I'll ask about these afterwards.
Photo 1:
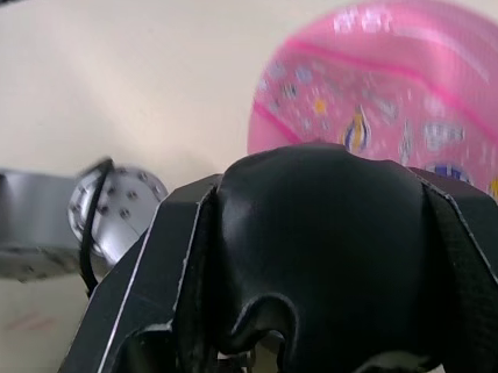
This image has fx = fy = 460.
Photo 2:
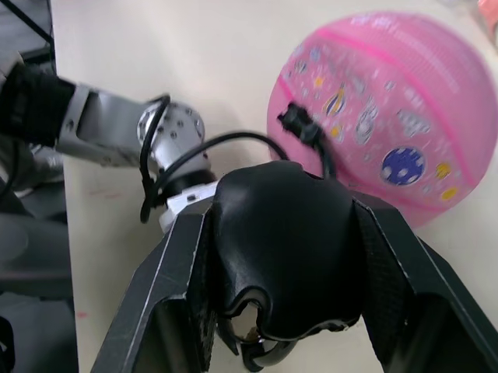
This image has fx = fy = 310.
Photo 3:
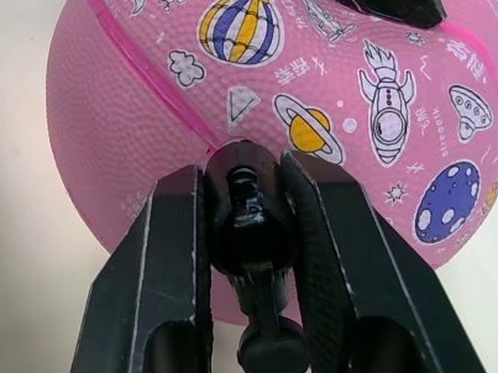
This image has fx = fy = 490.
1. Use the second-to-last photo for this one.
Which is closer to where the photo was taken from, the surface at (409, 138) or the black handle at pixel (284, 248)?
The black handle at pixel (284, 248)
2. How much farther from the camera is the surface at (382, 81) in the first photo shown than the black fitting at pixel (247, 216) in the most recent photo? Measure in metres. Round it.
0.13 metres
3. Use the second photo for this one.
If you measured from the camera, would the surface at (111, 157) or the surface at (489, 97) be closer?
The surface at (489, 97)
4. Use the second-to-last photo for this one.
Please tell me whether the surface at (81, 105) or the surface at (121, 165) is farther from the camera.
The surface at (121, 165)
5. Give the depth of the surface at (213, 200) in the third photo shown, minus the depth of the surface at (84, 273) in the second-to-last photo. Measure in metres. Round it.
-0.19 metres
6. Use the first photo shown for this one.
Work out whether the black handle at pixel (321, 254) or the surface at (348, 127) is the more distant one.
The surface at (348, 127)
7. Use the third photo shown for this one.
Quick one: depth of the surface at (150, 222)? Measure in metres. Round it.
0.08 metres
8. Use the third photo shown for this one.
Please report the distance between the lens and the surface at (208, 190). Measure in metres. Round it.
0.09 metres
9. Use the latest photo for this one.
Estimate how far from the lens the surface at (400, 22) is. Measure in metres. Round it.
0.13 metres
